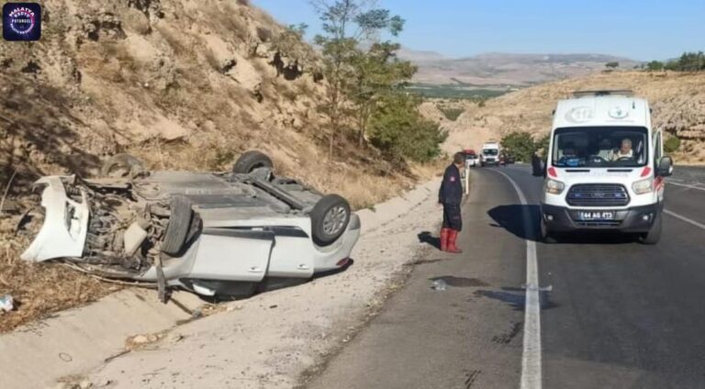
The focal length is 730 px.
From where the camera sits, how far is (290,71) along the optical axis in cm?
2938

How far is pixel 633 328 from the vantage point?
24.6 feet

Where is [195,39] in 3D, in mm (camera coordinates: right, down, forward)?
(-5064, -5004, 23734)

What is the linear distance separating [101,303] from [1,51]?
331 inches

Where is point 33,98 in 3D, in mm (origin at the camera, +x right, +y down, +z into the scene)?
(-5931, -1784, 13641)

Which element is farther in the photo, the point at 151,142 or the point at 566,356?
the point at 151,142

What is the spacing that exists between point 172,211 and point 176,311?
133 centimetres

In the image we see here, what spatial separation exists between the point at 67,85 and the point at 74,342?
9.71m

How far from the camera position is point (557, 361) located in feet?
21.2

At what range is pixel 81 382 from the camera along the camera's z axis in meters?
6.23

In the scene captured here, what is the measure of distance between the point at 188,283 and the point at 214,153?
30.7ft

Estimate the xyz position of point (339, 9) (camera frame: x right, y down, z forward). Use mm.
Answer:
(-412, -5724, 22703)

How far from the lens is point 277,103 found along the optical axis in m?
26.1

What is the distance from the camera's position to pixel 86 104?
1538 centimetres

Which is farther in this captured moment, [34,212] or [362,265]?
[362,265]

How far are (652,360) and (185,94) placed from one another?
16015 mm

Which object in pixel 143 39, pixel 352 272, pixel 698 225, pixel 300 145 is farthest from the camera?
pixel 300 145

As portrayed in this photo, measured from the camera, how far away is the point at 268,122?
23.6 meters

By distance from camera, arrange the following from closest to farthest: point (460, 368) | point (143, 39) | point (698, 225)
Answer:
point (460, 368), point (698, 225), point (143, 39)

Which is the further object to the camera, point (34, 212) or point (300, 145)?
point (300, 145)

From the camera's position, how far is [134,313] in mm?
8102

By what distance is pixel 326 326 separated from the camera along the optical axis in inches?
307

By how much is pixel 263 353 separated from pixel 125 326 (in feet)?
6.24
